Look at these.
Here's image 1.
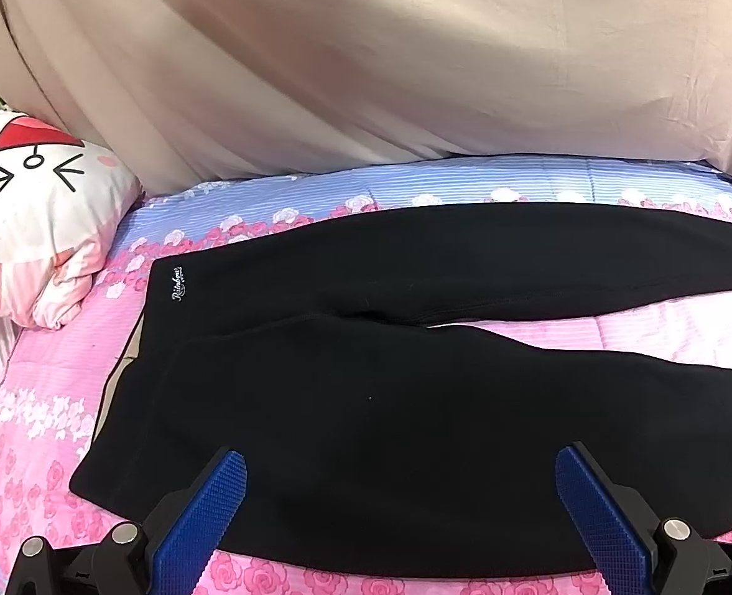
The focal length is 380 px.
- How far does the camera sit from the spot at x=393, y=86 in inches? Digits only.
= 16.1
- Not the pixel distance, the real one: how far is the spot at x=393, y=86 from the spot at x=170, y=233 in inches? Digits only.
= 16.8
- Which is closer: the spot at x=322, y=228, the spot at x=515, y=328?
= spot at x=515, y=328
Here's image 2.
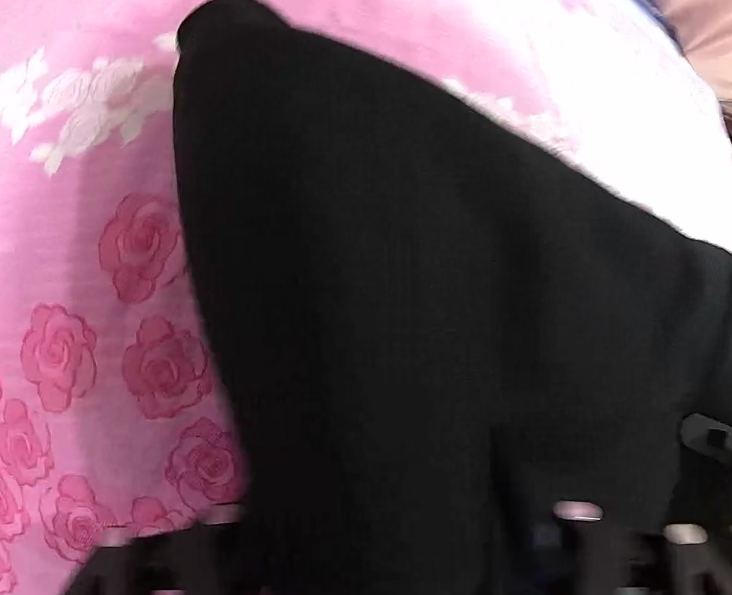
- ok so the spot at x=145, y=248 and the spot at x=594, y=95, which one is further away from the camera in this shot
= spot at x=594, y=95
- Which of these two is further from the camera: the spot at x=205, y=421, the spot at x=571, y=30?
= spot at x=571, y=30
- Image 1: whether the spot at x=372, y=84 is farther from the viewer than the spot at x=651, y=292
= Yes
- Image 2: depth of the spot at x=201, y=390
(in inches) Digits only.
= 4.6
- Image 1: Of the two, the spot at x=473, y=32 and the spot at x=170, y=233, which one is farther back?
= spot at x=170, y=233
